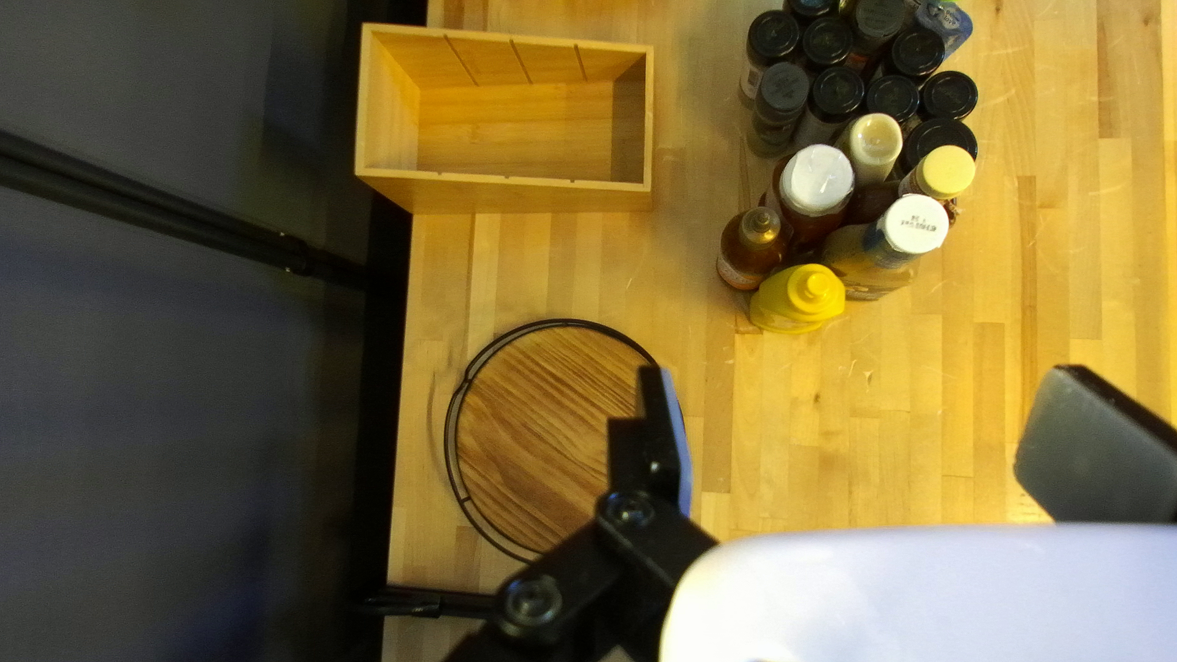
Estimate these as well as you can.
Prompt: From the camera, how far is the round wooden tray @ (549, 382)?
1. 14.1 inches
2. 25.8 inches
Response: 2.

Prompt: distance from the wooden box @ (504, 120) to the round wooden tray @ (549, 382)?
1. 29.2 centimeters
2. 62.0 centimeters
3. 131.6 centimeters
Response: 1.

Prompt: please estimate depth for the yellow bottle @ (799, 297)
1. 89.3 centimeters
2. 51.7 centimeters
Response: 2.

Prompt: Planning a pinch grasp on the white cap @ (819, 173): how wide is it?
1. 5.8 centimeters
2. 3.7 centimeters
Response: 1.

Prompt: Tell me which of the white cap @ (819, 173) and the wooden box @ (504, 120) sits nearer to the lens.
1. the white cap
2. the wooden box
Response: 1.

